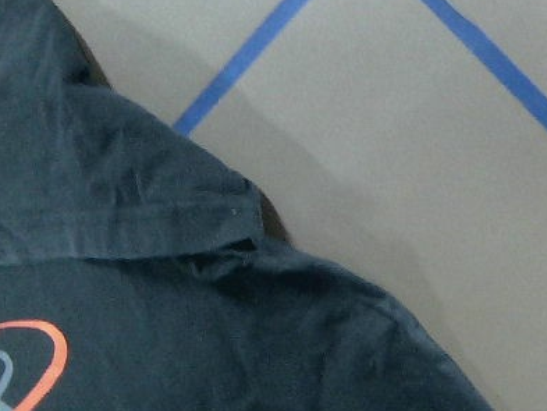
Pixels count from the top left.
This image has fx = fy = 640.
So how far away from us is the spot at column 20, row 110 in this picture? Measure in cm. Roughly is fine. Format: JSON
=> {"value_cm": 36}
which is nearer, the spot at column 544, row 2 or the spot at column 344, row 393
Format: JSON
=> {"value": "spot at column 544, row 2"}
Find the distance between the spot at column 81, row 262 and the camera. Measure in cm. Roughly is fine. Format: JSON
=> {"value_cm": 37}
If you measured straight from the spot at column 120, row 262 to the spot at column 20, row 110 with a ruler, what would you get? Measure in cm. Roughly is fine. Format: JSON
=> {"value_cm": 10}
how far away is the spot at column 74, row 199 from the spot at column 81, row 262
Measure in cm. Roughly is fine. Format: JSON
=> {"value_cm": 4}
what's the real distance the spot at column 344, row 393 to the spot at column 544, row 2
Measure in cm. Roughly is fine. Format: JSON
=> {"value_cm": 21}
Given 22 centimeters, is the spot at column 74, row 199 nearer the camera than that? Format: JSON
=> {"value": false}
